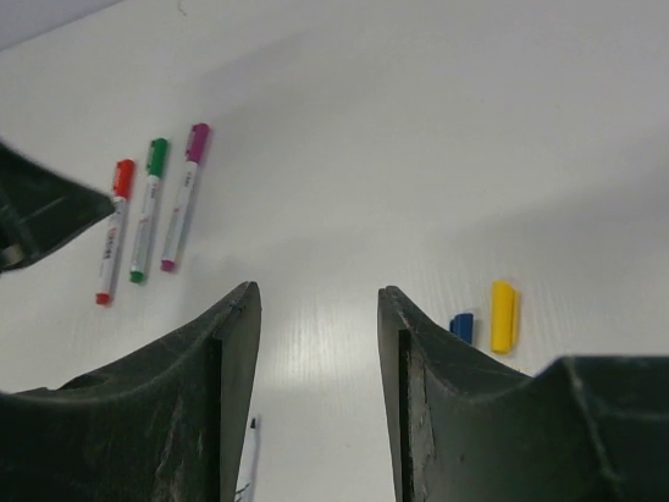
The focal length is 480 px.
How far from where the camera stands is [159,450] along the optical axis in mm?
73

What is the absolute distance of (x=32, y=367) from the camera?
0.403 metres

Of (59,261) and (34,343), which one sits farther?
(59,261)

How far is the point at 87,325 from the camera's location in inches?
15.72

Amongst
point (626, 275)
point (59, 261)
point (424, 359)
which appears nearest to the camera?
point (424, 359)

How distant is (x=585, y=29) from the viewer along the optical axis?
0.340m

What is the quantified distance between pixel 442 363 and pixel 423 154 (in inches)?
11.12

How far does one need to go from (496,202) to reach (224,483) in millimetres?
257

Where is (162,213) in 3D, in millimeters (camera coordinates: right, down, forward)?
(-150, -33, 419)

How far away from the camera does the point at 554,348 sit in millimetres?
271

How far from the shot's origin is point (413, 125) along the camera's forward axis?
36.1 cm

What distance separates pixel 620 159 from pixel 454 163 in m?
0.103

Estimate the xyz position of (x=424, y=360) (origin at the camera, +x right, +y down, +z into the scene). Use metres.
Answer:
(0.016, 0.020, 0.086)

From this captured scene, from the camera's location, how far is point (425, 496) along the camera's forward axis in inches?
3.28

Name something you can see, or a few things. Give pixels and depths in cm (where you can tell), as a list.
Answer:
- stubby blue cap [462,327]
- longer yellow cap [502,315]: 28.0 cm

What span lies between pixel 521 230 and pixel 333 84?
203mm

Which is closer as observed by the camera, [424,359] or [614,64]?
[424,359]

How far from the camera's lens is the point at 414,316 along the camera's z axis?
11.3 cm
